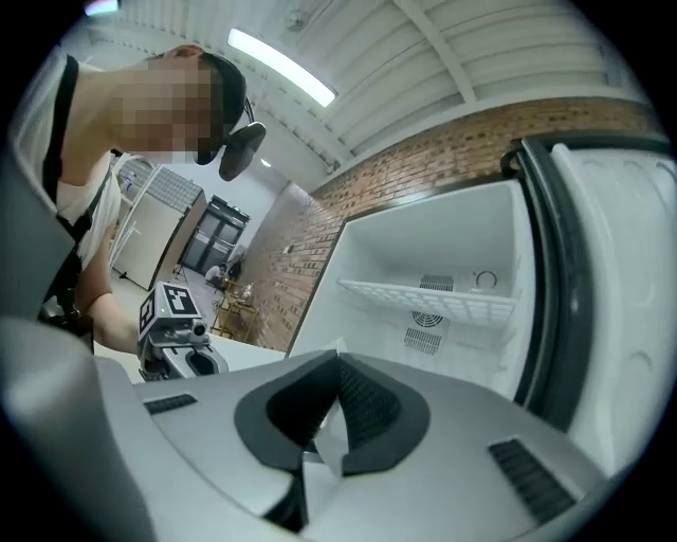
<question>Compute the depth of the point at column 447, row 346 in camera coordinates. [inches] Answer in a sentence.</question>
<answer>The z-distance from the camera to the point at column 447, row 346 is 10.8 in.</answer>
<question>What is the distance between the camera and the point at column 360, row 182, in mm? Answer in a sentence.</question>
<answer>In camera coordinates, the point at column 360, row 182 has a depth of 1240 mm.</answer>
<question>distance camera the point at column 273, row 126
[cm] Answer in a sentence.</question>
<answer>The depth of the point at column 273, row 126 is 162.3 cm.</answer>
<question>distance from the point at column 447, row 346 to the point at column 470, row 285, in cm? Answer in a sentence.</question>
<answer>The direct distance between the point at column 447, row 346 and the point at column 470, row 285 works out to 14.0 cm.</answer>
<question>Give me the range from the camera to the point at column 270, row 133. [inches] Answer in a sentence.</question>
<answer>The point at column 270, row 133 lies at roughly 64.9 in from the camera.</answer>
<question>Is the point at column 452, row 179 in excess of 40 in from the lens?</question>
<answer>nope</answer>
